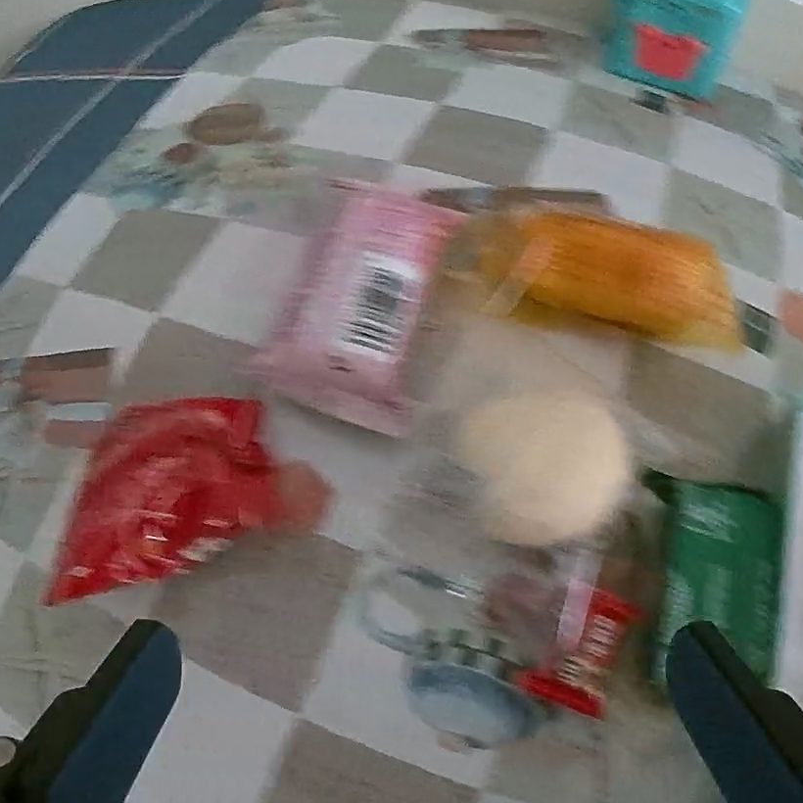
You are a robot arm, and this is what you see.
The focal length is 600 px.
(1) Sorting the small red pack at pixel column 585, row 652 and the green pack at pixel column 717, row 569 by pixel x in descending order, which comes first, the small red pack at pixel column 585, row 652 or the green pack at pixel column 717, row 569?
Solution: the green pack
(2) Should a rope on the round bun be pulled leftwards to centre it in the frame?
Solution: yes
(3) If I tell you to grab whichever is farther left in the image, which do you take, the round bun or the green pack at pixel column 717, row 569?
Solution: the round bun
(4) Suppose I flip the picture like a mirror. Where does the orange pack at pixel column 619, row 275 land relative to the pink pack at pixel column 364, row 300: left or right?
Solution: left
